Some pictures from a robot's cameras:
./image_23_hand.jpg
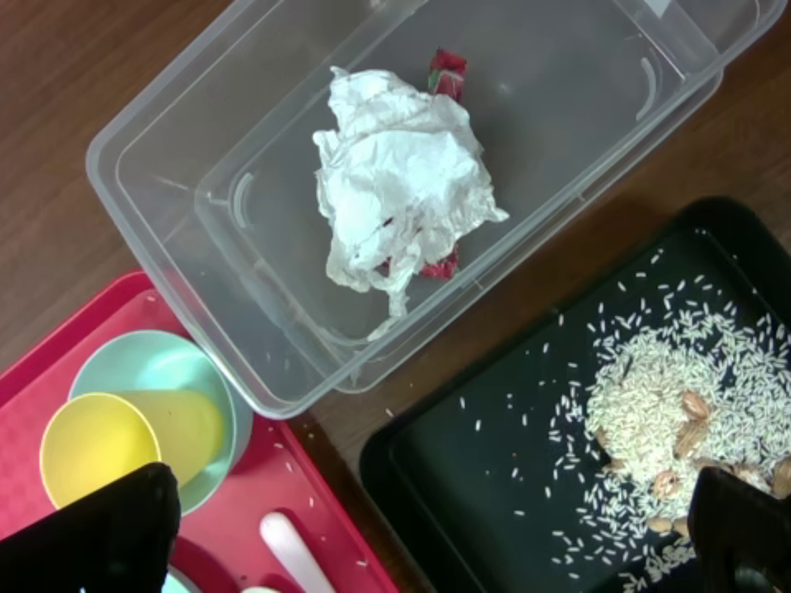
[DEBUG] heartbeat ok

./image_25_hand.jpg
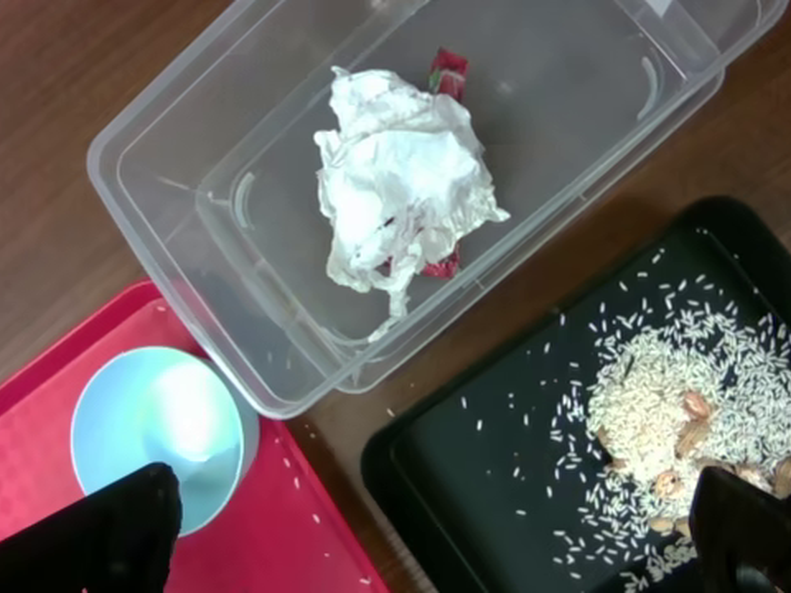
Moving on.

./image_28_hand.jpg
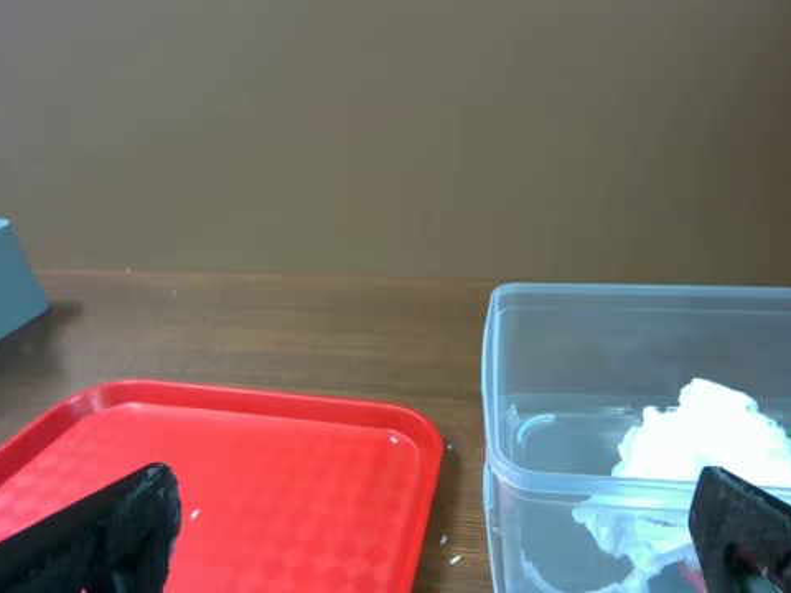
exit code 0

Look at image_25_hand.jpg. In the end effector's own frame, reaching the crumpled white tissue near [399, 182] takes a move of 22 millimetres left, 1 millimetre up and 240 millimetres forward.
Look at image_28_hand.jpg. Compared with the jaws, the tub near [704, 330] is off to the right.
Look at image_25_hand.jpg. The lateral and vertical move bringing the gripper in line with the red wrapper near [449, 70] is 6 millimetres right and 61 millimetres up.
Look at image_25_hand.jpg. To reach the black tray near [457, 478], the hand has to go right.
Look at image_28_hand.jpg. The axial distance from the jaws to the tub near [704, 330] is 253 millimetres.
